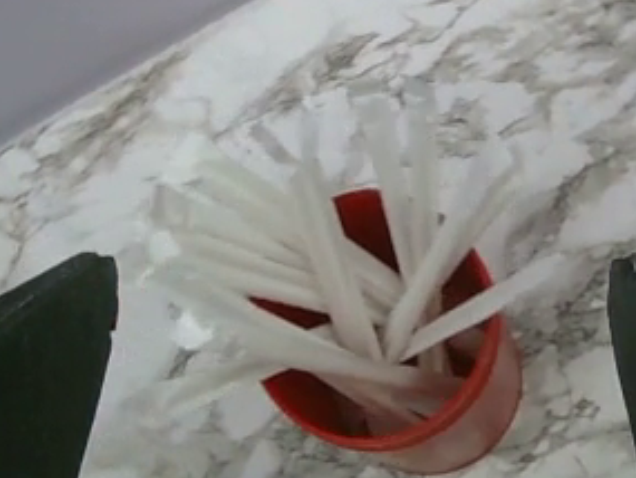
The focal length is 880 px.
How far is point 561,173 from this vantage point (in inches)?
20.39

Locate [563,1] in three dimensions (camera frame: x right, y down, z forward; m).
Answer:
(0.162, -0.157, 0.555)

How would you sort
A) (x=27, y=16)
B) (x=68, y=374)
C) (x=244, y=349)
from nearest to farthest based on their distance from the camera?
(x=68, y=374), (x=244, y=349), (x=27, y=16)

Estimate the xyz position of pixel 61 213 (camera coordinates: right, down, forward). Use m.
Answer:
(-0.172, -0.019, 0.608)

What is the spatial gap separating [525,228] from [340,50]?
0.594 feet

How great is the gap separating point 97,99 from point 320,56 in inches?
6.52

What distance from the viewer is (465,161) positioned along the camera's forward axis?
1.765 ft

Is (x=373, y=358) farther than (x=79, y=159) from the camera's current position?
No

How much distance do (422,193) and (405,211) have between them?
0.050 ft

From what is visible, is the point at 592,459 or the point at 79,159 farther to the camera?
the point at 79,159

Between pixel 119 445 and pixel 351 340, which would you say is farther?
pixel 119 445

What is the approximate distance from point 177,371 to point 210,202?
0.719ft

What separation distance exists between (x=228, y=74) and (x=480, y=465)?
30.9cm

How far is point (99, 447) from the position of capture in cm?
54.4

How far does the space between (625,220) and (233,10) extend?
0.314 metres

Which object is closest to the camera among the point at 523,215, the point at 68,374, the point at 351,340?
the point at 68,374

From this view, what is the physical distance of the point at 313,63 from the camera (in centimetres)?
59.3

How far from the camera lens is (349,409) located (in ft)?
1.355

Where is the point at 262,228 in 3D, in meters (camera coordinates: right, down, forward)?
(-0.023, -0.005, 0.371)

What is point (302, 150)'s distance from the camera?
0.571m

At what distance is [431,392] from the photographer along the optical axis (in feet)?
1.331

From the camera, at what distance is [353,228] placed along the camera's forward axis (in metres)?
0.398

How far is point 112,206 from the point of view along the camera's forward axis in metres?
0.599
